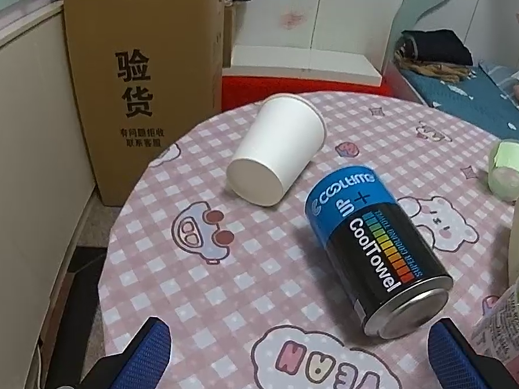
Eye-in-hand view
1. how big is the white paper cup at pixel (287, 131) lengthwise
Report lengths in millimetres. Just the number.
104
2. Test: the white paper cup at pixel (287, 131) width greater than 100 mm? Write 1 for yes and 0 for no.
0
3. Which is at a greater distance from the camera, the blue can or the white paper cup at pixel (287, 131)?
white paper cup
4. What's the depth to the cardboard box at pixel (145, 32) (millimetres)? Just the number.
785
